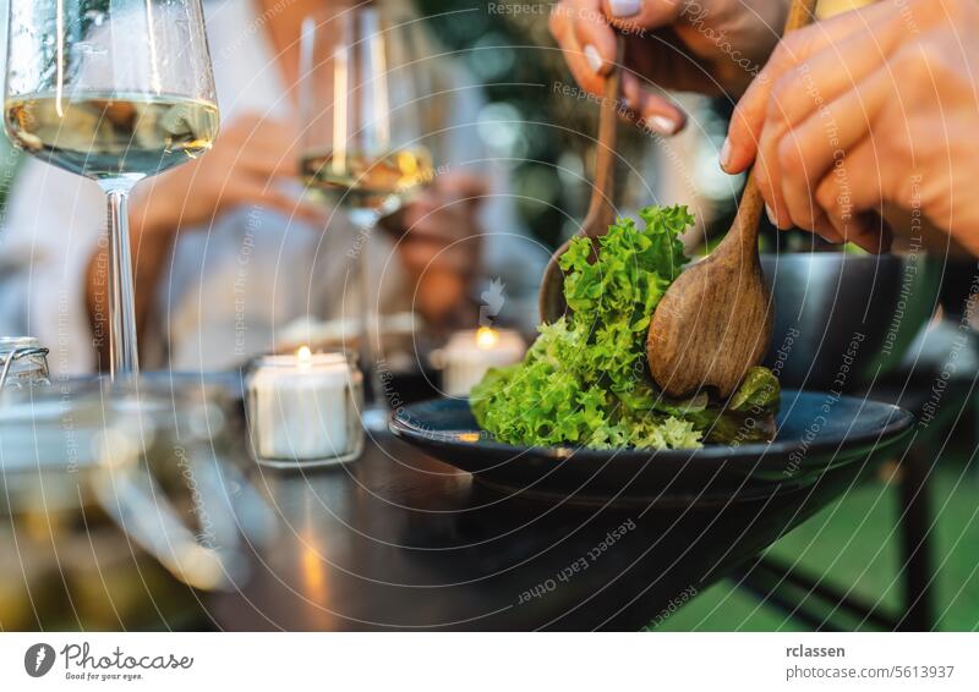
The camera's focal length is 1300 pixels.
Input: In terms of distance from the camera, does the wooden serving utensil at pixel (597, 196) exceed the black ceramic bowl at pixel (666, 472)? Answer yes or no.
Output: Yes.
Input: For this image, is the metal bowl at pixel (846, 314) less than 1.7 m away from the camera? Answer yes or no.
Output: Yes.
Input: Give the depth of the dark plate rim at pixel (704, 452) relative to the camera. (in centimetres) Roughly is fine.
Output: 56 cm, roughly.
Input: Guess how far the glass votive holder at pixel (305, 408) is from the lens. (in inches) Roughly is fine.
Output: Its depth is about 28 in.
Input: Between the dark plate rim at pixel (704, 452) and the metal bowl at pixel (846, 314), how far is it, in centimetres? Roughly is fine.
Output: ~36 cm
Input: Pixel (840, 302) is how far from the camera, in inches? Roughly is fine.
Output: It's 35 in away.
